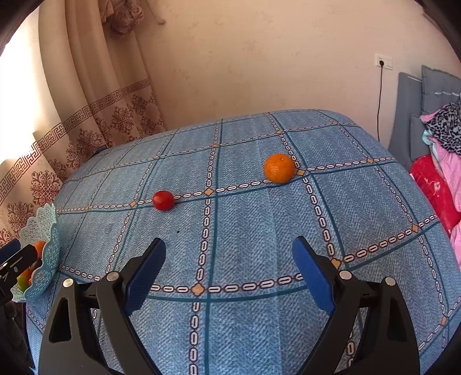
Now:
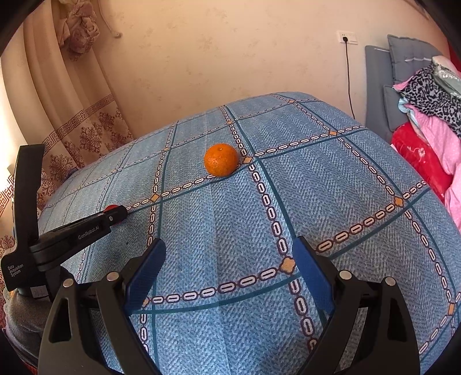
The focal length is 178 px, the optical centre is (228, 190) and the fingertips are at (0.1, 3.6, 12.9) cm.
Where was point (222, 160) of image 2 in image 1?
[283, 169]
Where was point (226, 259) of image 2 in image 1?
[284, 256]
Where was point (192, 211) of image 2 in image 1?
[250, 211]
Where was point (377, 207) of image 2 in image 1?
[399, 230]
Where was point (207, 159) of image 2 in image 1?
[269, 166]
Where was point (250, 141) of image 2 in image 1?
[302, 155]
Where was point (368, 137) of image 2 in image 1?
[397, 170]
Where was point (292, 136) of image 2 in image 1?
[337, 157]
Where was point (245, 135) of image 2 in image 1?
[297, 148]
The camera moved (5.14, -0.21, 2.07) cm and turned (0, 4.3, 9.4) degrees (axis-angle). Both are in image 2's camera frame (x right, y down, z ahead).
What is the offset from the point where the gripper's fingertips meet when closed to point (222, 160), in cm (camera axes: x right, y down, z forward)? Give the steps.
Same point in image 1: (283, 169)
Lens distortion: small
Without the rotation = (283, 169) rotated by (0, -4.3, -9.4) degrees = (265, 162)
Parallax in x = 265 - 222 = 43 px
Pixels from centre = 265 - 228 = 37 px
Depth = (focal length * move right - pixels from centre * move ahead) / parallax = (178 * 5.14 - 37 * 2.07) / 43 = (914.92 - 76.59) / 43 = 838.33 / 43 = 19.5 cm
Right of the camera = (x - centre x) * depth / focal length = (222 - 228) * 19.5 / 178 = -0.7 cm
Down from the camera = (y - centre y) * depth / focal length = (160 - 190) * 19.5 / 178 = -3.3 cm
Offset = (right, down, depth) - fingertips = (-0.7, -3.3, 19.5) - (0.1, 3.6, 12.9) = (-0.8, -6.9, 6.6) cm
Between the fingers? no
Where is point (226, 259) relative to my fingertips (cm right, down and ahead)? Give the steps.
Same point in image 1: (284, 256)
Lens distortion: too large to triangulate
Estimated depth ~ 13.3 cm
Right of the camera ~ -0.2 cm
Down from the camera ~ 5.5 cm
Offset = (right, down, depth) - fingertips = (-0.2, 5.5, 13.3) - (0.1, 3.6, 12.9) = (-0.3, 1.9, 0.4) cm
Between the fingers? no
